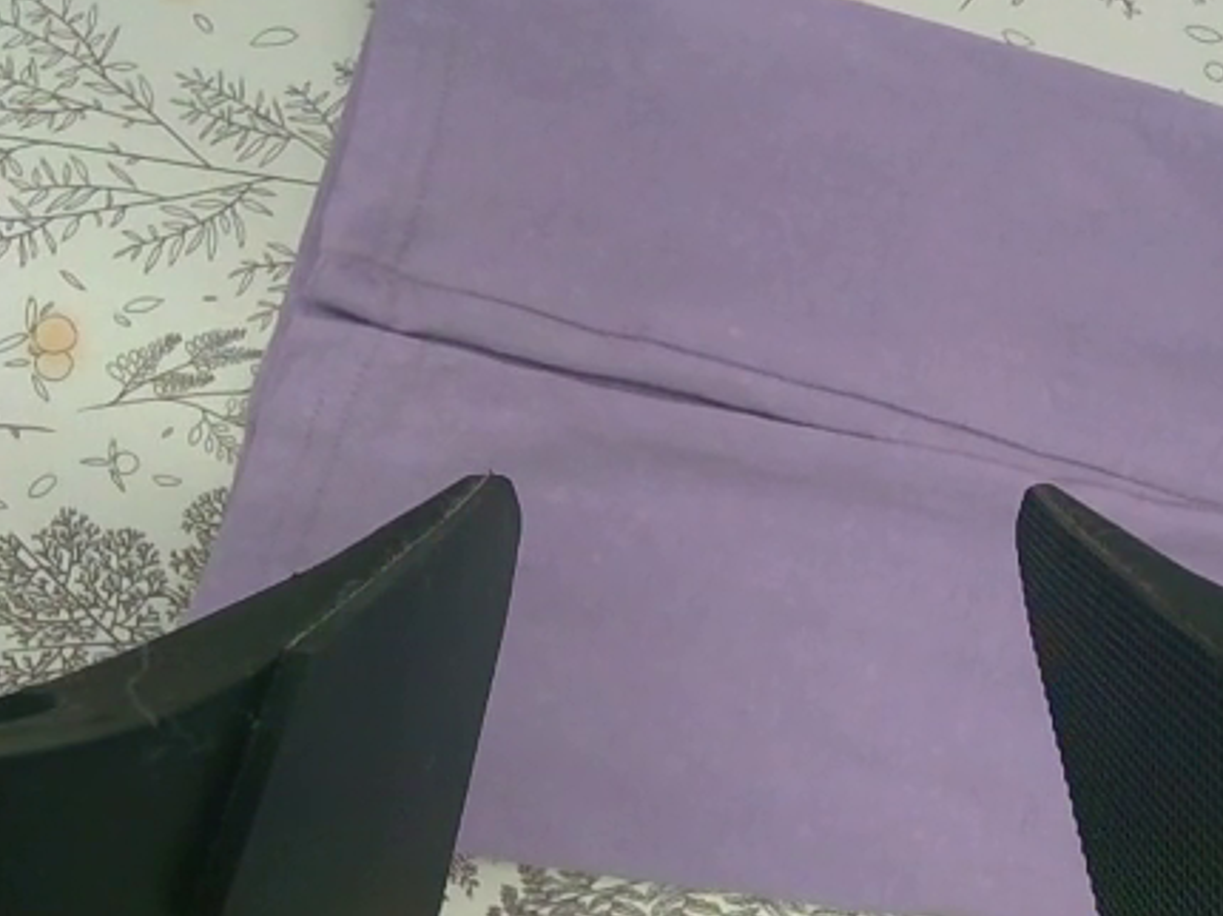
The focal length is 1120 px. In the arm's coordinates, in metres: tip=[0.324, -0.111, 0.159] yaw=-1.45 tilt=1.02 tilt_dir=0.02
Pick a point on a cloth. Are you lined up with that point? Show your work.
Cloth: at (848, 280)
Going straight down, the gripper lands at: (680, 515)
Error right in the picture ≈ 0.044 m
Error up in the picture ≈ 0.062 m
Picture right, in the arm's axes = (cos(yaw), sin(yaw)) = (cos(-1.45), sin(-1.45)) = (0.121, -0.993)
Picture up, in the arm's axes = (-sin(yaw), cos(yaw)) = (0.993, 0.121)
Move = error right × picture right + error up × picture up = 0.044 × (0.121, -0.993) + 0.062 × (0.993, 0.121) = (0.067, -0.036) m
Goal = tip + move = (0.324, -0.111) + (0.067, -0.036) = (0.391, -0.147) m
Length of the move = √(0.067² + (-0.036)²) = 0.076 m
Lined up (within 0.02 m)? 0.076 ≥ 0.02, so no
